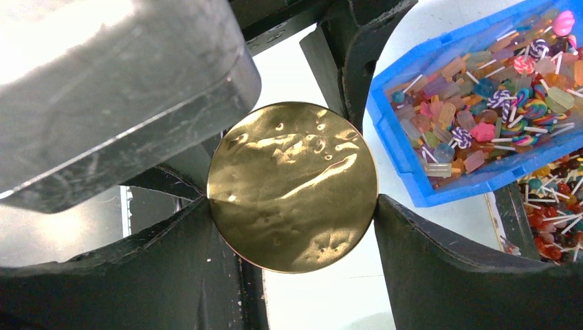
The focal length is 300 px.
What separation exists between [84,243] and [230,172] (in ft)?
1.01

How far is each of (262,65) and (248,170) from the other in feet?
0.92

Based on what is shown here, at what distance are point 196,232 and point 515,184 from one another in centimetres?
35.2

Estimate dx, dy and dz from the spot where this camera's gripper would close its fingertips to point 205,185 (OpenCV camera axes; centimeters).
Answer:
(-4.5, -0.8, 0.3)

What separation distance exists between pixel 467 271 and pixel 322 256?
75 millimetres

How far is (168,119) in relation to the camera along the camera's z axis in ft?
0.12

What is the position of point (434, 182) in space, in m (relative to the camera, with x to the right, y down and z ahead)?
(0.153, 0.019, 0.322)

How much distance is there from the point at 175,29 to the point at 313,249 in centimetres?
11.9

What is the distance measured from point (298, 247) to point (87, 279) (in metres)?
0.09

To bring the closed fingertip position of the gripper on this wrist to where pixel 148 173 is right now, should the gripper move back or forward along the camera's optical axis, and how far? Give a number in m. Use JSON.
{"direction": "back", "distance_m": 0.029}

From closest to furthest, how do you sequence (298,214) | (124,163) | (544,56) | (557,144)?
(124,163), (298,214), (557,144), (544,56)

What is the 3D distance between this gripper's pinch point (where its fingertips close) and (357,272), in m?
0.25

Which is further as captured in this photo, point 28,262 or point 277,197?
point 28,262

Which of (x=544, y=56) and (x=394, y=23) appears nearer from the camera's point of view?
(x=394, y=23)

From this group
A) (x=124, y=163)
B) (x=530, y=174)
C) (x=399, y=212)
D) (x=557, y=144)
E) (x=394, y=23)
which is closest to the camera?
(x=124, y=163)

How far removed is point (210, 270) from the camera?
345 mm

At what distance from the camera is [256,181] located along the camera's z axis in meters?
0.14

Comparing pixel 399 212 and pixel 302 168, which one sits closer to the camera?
pixel 399 212

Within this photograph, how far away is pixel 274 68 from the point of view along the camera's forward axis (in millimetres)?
387

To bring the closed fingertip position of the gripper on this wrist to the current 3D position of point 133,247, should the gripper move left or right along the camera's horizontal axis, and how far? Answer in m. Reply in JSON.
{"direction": "left", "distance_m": 0.045}

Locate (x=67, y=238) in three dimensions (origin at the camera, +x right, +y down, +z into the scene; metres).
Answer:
(-0.266, 0.085, 0.343)

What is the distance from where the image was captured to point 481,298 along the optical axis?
0.203 feet

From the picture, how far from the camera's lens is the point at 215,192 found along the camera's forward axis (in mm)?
140

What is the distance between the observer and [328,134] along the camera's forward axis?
0.14 m

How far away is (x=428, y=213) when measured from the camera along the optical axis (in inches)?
14.51

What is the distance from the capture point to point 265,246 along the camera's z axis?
13.6 centimetres

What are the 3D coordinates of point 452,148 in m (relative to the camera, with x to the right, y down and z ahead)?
(0.177, -0.019, 0.330)
